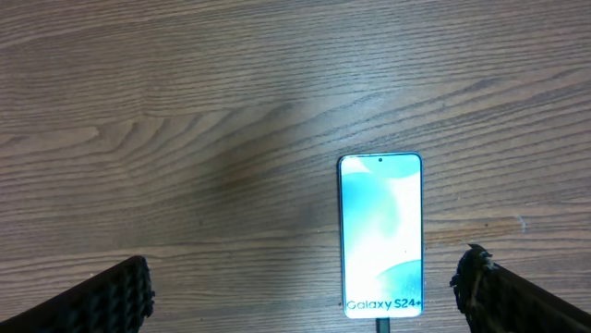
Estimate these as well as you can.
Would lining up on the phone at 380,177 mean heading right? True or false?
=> True.
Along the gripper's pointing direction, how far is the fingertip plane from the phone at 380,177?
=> Roughly 17.0 cm.
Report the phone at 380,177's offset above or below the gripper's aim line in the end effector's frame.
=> Down 5.6 cm.
